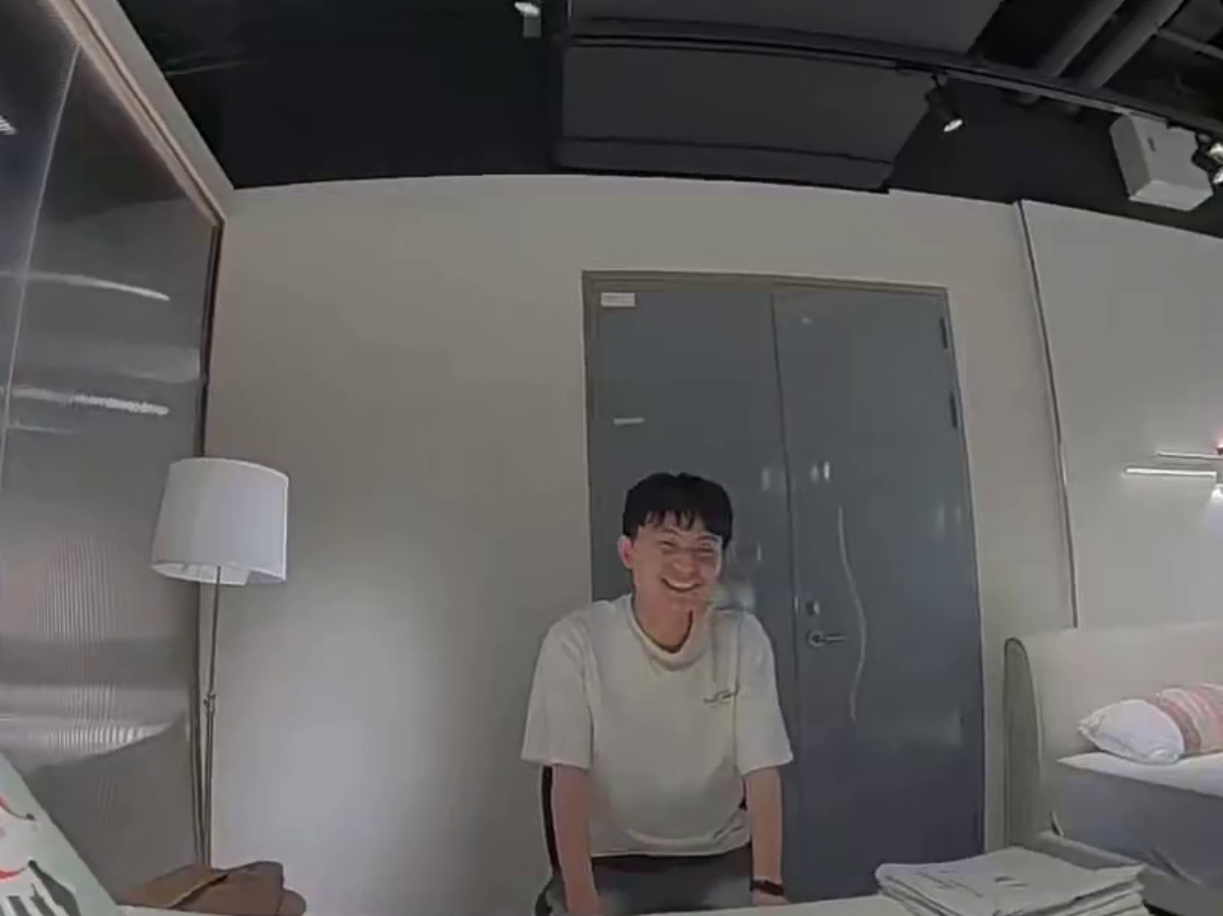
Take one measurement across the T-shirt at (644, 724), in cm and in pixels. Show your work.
Real span: about 45.6 cm
Edges: (526, 726), (783, 723)
Span in pixels = sqrt((783 - 526)^2 + (726 - 723)^2) = 257 px
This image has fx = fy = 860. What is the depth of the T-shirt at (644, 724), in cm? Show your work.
Depth = focal length * real span / span in pixels = 860 * 45.6 / 257 = 152.6 cm
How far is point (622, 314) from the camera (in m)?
2.999
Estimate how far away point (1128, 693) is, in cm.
271.8
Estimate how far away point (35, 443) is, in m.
1.772
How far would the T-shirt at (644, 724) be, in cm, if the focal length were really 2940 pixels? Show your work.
Depth = focal length * real span / span in pixels = 2940 * 45.6 / 257 = 521.6 cm
